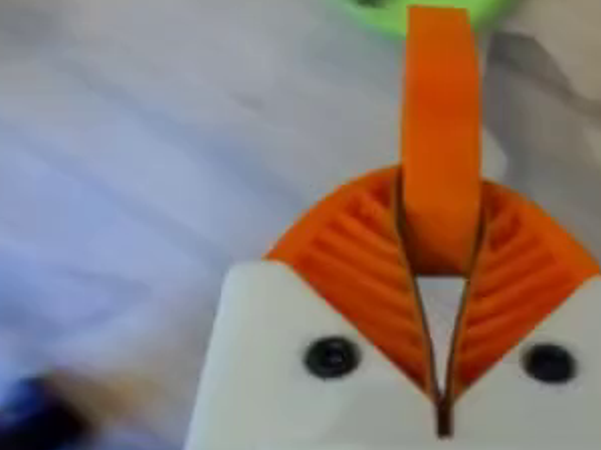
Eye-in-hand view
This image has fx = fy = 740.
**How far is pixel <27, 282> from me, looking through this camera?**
42 cm

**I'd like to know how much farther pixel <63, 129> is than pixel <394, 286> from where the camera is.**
23 cm

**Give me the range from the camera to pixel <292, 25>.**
34 cm

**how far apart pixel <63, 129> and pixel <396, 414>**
31 cm

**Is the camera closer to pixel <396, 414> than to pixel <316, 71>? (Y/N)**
Y

